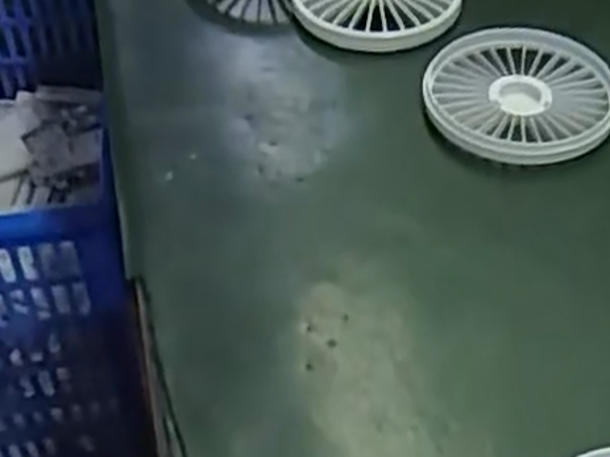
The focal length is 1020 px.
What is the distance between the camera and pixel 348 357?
379mm

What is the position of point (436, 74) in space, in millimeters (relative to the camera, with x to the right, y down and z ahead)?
(62, -73, 473)

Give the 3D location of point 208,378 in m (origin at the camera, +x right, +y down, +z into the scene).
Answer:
(-0.034, 0.053, 0.371)

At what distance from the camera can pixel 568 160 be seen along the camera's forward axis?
0.444 metres

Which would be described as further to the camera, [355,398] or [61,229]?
[61,229]

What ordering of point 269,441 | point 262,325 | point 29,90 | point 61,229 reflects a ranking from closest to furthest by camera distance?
point 269,441 < point 262,325 < point 61,229 < point 29,90

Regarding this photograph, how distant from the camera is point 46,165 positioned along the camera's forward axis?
1187 millimetres

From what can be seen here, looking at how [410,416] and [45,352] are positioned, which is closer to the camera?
[410,416]

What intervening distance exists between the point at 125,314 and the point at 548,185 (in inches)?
24.35

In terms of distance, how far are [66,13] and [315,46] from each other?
0.725m

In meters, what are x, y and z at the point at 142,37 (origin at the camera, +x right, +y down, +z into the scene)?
(-0.075, -0.089, 0.477)

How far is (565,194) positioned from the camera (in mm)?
441

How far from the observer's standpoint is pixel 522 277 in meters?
0.411

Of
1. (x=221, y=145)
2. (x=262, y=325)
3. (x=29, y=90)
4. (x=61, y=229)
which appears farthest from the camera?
(x=29, y=90)

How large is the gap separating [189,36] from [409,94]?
111mm

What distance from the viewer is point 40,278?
0.944 metres

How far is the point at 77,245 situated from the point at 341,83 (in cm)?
48.7

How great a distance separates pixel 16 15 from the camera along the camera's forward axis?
117.0cm

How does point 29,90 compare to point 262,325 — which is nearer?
point 262,325

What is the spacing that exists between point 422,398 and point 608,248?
113 millimetres

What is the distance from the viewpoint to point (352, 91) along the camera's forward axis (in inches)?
19.26

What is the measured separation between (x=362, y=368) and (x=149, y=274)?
9.3 centimetres

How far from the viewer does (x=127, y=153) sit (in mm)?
435
